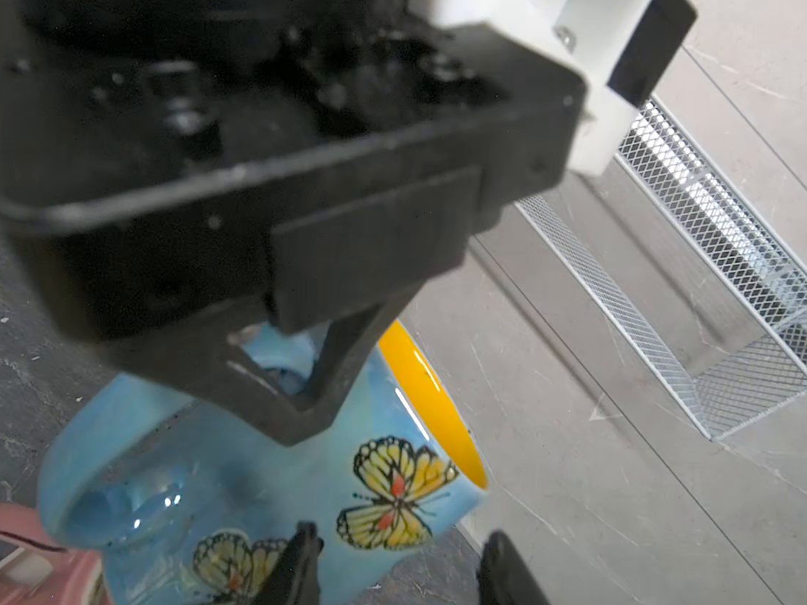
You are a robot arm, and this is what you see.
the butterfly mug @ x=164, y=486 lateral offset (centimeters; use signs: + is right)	-6.7
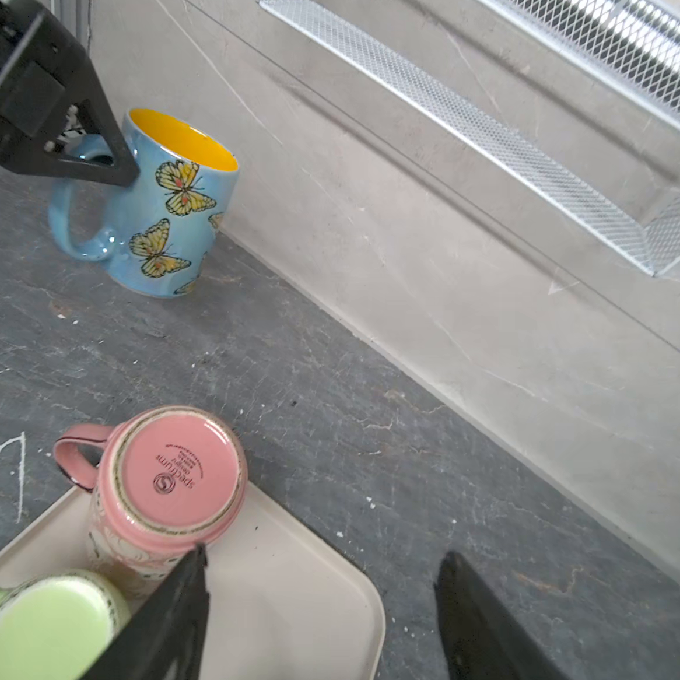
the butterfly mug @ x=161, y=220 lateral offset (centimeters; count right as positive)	-12.6
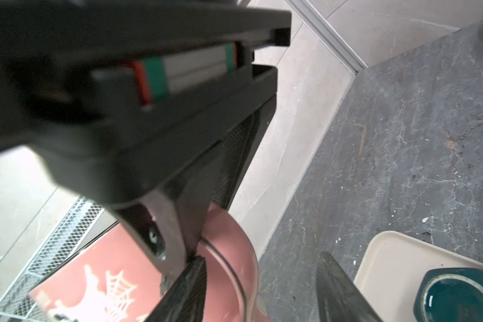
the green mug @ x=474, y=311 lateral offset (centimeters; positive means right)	14.1
